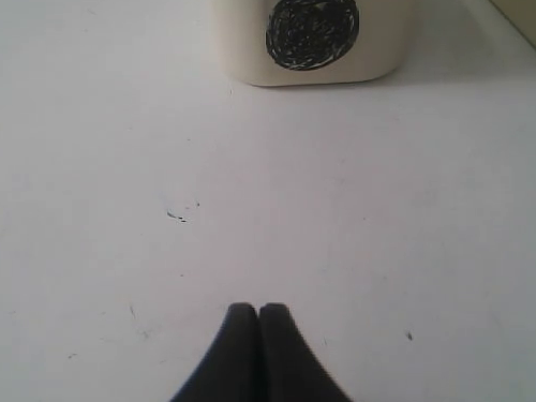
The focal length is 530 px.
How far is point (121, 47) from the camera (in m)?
0.489
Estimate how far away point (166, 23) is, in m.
0.522
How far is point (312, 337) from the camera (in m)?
0.258
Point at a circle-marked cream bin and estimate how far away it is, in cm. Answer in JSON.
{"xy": [322, 26], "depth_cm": 38.2}
